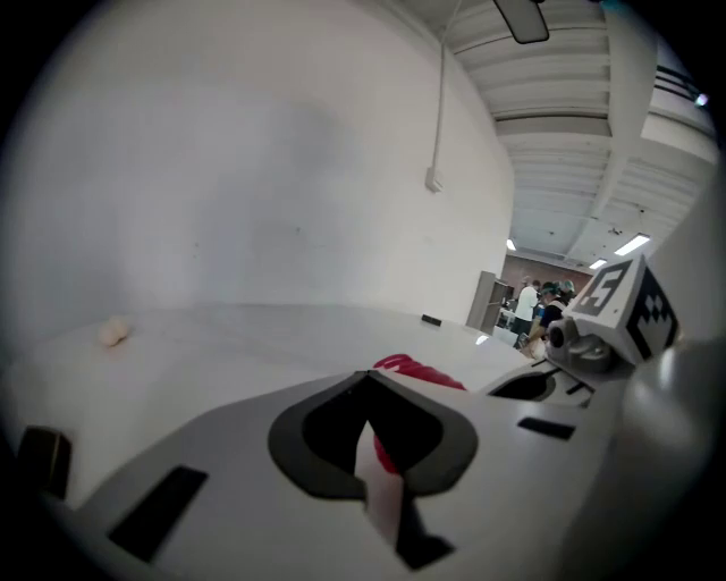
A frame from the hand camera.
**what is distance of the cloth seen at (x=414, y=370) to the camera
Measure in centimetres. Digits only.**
12.2

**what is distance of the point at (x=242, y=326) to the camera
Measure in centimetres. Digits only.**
30.2

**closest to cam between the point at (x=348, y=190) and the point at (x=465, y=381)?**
point at (x=465, y=381)

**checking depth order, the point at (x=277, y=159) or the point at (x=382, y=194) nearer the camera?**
point at (x=277, y=159)

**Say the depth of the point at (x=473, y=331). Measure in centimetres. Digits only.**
58.4

